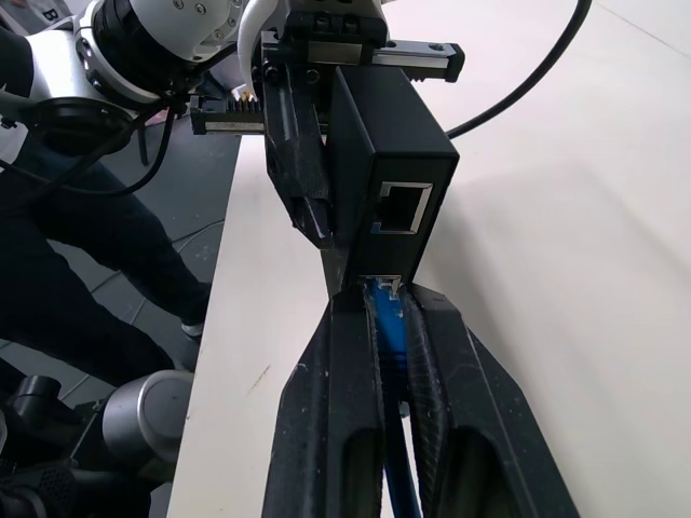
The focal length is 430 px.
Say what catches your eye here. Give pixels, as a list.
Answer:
- blue Ethernet cable [385,324]

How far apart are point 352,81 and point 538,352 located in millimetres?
164

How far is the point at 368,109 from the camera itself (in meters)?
0.090

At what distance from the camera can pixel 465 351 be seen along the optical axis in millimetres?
68

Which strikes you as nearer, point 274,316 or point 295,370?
point 295,370

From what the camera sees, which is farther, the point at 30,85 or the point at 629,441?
the point at 30,85

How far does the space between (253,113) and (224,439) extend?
160mm

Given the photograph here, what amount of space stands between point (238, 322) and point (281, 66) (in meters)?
0.171

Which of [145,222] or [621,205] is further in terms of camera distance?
[145,222]

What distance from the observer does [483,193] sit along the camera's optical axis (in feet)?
0.904

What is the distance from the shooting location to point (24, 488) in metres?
0.287

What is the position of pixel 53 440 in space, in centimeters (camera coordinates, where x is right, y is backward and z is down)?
(-27.5, -40.4, 17.5)

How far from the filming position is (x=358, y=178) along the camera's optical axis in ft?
0.285

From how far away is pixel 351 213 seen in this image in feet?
0.303

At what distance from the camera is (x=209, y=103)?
147mm

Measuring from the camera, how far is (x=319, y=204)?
0.104m

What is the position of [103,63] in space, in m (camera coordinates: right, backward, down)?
(-0.127, -0.226, -0.105)

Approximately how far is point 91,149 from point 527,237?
0.892 ft
